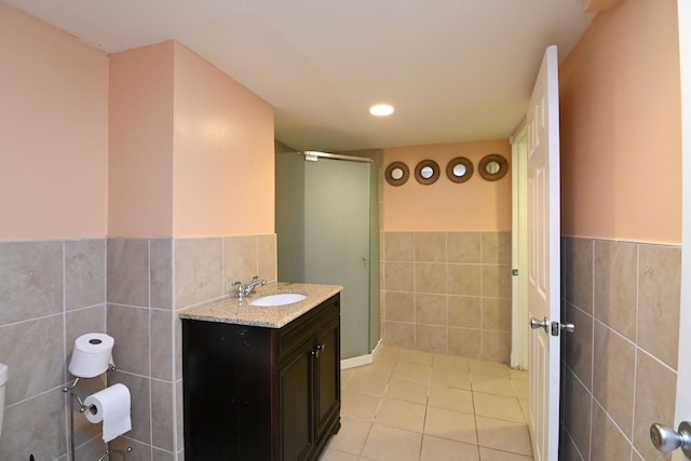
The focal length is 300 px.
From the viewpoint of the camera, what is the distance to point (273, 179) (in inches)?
81.6

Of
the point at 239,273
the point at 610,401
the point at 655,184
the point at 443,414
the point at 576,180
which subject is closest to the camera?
the point at 655,184

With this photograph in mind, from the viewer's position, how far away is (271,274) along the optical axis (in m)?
2.00

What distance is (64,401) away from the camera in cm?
128

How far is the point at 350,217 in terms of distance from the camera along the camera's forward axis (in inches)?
110

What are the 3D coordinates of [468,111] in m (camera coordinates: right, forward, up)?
(0.88, 2.16, 0.85)

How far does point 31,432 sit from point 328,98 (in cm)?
212

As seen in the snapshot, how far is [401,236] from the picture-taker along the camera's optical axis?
317 cm

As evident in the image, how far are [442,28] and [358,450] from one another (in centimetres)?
218

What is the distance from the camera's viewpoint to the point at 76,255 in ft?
4.34

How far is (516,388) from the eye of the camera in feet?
7.87

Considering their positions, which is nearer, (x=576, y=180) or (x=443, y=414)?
(x=576, y=180)

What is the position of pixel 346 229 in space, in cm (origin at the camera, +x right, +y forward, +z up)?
(0, 278, 1)

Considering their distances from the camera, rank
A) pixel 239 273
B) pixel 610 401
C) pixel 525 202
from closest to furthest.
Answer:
pixel 610 401
pixel 239 273
pixel 525 202

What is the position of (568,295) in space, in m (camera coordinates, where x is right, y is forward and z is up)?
(1.05, 1.42, -0.30)

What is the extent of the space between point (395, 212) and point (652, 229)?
94.3 inches

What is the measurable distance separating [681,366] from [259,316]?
1242 mm

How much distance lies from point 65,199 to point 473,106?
232 cm

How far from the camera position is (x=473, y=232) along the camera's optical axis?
9.62ft

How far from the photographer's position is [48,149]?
4.03 ft

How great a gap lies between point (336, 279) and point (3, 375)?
2039 millimetres

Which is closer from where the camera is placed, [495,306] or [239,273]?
[239,273]

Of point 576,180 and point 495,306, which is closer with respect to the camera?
point 576,180
